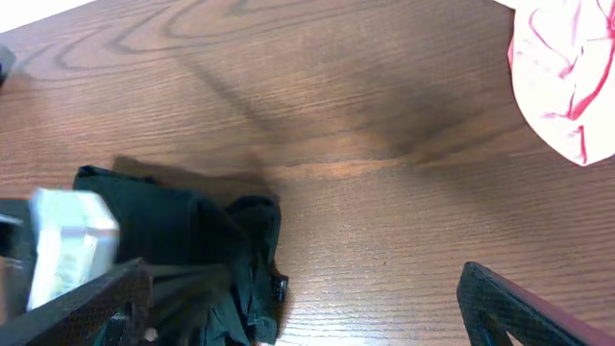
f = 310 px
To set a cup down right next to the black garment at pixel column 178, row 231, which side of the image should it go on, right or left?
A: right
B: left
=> B
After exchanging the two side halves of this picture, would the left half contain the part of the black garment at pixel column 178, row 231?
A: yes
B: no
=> B
